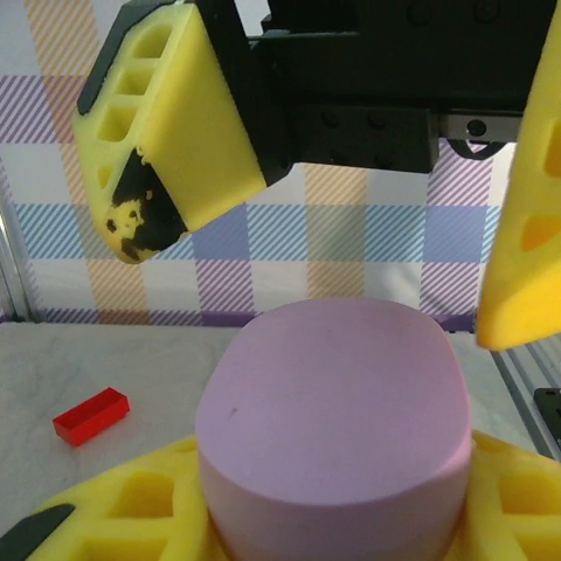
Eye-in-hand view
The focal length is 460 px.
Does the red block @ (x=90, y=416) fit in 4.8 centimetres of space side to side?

yes

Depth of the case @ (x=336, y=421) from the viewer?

6.3 centimetres

